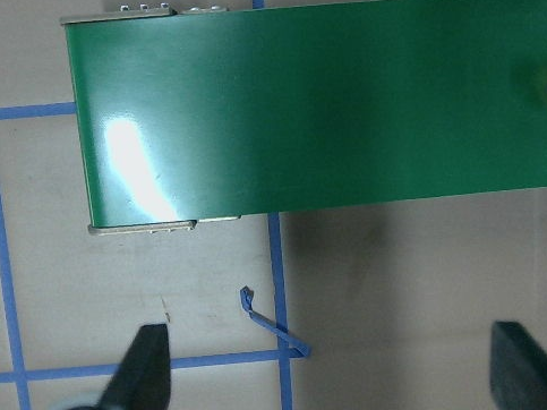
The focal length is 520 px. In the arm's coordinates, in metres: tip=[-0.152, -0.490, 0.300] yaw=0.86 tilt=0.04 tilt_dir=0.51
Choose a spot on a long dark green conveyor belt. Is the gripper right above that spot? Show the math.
Long dark green conveyor belt: pixel (358, 103)
Going straight down, the gripper lands at: (296, 181)
Gap right in the picture ~ 0.046 m
Gap up in the picture ~ 0.057 m
Picture right, in the arm's axes = (cos(yaw), sin(yaw)) = (cos(0.86), sin(0.86)) = (0.652, 0.758)
Picture up, in the arm's axes = (-sin(yaw), cos(yaw)) = (-0.758, 0.652)
Move = gap right * picture right + gap up * picture up = 0.046 * (0.652, 0.758) + 0.057 * (-0.758, 0.652) = (-0.013, 0.072) m
Goal = tip + move = (-0.152, -0.490) + (-0.013, 0.072) = (-0.165, -0.418) m
Length of the move = sqrt((-0.013)**2 + 0.072**2) = 0.073 m
Lined up (within 0.02 m)? 0.073 >= 0.02, so no
